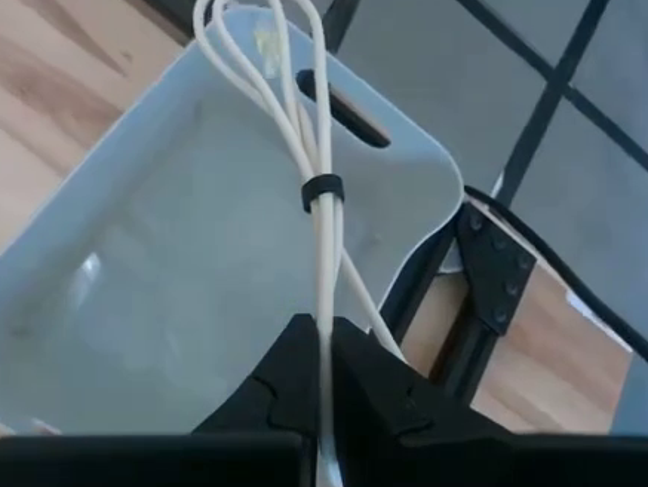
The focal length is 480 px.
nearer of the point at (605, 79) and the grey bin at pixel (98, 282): The grey bin at pixel (98, 282)
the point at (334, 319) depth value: 10.2 centimetres
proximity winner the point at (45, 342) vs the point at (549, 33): The point at (45, 342)
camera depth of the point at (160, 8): 26.2 centimetres
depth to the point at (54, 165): 22.7 centimetres
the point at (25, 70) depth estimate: 23.2 centimetres
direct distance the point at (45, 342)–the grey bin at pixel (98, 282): 3.5 centimetres
